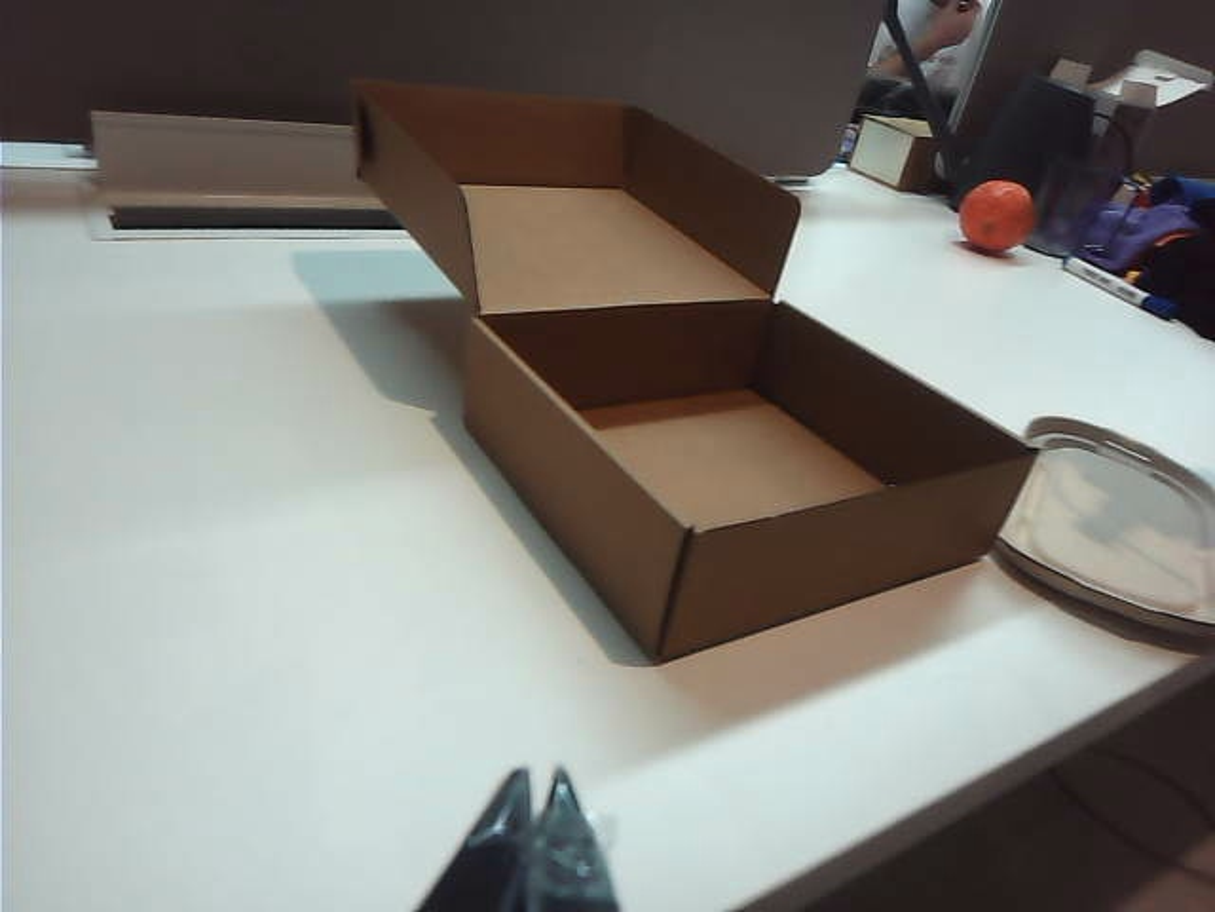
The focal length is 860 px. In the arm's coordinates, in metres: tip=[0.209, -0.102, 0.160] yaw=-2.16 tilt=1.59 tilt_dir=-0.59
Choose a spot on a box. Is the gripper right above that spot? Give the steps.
Box: pixel (741, 458)
Spot straight below the gripper: below the image
Offset right in the image ≈ 0.090 m
Offset up in the image ≈ 0.349 m
Image right, in the arm's axes = (cos(yaw), sin(yaw)) = (cos(-2.16), sin(-2.16)) = (-0.556, -0.831)
Image up, in the arm's axes = (-sin(yaw), cos(yaw)) = (0.831, -0.556)
Move = offset right × image right + offset up × image up = 0.090 × (-0.556, -0.831) + 0.349 × (0.831, -0.556) = (0.240, -0.269) m
New position = tip + move = (0.209, -0.102) + (0.240, -0.269) = (0.449, -0.371) m
Length of the move = √(0.240² + (-0.269)²) = 0.361 m
Lined up (within 0.02 m)? 0.361 ≥ 0.02, so no
